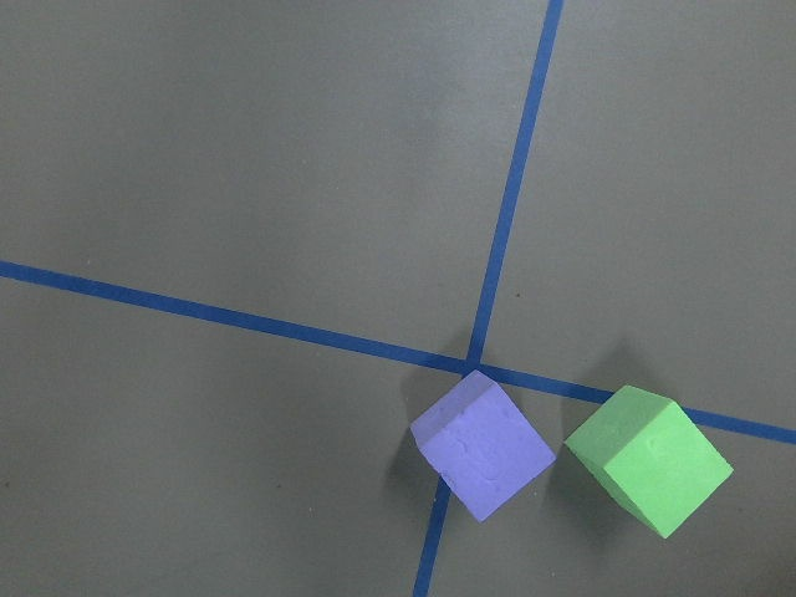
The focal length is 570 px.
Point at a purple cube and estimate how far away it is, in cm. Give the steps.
Pixel: (474, 435)
Endpoints: (443, 398), (518, 489)
Apparent size = √((518 - 443)² + (489 - 398)²) = 118 px
Physical size ≈ 7.2 cm
Distance = focal length × physical size / apparent size = 570 × 7.2 / 118 = 34.8 cm
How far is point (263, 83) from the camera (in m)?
0.377
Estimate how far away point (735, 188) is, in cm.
40.9
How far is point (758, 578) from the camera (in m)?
0.415
